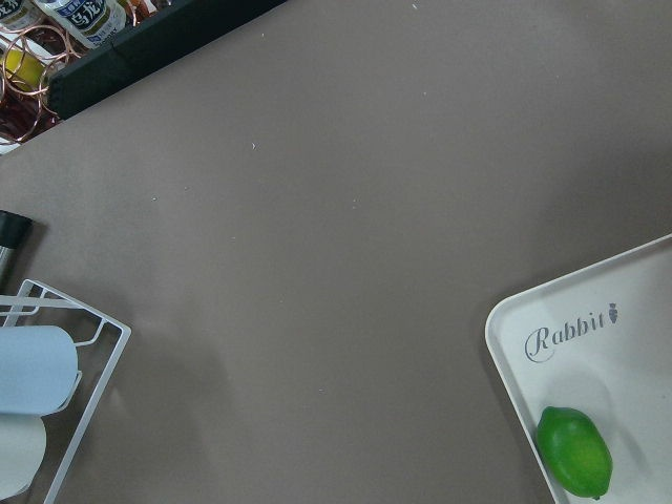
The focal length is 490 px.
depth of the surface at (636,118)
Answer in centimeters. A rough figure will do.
The surface at (636,118) sits about 44 cm away.
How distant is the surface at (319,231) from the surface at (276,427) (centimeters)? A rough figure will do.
About 19 cm apart.
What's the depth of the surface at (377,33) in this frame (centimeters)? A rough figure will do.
Estimated at 50 cm.
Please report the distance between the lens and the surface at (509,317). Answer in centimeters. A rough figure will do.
Close to 43 cm.
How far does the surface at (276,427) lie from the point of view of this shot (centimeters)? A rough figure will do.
Depth: 46 cm.
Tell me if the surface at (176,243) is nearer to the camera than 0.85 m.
yes
